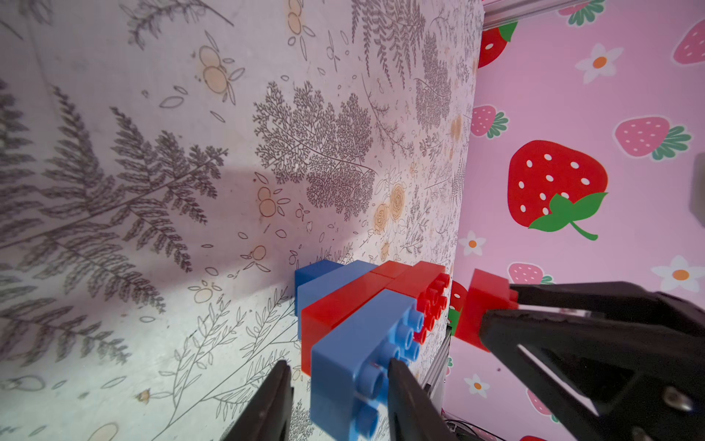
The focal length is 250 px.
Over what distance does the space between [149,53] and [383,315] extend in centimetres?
13.2

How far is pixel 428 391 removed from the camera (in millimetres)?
549

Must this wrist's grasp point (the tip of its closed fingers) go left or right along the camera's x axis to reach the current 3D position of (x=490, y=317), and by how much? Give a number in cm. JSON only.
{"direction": "right", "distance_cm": 7.4}

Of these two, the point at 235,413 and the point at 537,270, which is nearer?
the point at 235,413

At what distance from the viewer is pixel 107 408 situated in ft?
0.310

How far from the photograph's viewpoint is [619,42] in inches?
17.82

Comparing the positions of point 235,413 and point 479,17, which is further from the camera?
point 479,17

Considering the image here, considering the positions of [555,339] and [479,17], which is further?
[479,17]

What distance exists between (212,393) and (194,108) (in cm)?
13.2

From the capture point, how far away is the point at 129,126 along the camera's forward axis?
0.293 ft

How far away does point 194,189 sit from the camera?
0.359 feet

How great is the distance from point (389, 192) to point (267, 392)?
0.225 meters

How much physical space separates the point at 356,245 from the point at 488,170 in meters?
0.517

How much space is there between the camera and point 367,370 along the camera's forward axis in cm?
7.9

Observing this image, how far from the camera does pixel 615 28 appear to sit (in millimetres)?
453

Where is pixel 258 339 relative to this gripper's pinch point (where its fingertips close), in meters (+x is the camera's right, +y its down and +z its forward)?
(-0.052, 0.012, 0.055)

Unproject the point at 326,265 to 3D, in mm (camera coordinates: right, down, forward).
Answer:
(-12, 24, 177)

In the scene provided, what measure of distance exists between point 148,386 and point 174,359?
0.47 inches

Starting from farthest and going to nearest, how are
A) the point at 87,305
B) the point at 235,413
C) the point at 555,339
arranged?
the point at 235,413 → the point at 555,339 → the point at 87,305

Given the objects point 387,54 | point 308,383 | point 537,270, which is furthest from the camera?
point 537,270

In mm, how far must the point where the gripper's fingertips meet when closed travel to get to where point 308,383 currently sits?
121

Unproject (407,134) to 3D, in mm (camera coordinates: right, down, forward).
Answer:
(73, -101, 283)

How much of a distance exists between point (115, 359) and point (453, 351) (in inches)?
31.31

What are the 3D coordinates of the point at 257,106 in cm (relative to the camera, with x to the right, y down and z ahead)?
(-4.5, -6.0, 12.9)

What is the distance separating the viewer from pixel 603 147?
1.573ft

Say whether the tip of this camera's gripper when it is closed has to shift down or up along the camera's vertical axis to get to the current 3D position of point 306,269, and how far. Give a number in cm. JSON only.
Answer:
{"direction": "up", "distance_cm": 2.5}

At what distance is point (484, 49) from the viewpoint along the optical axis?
564 mm
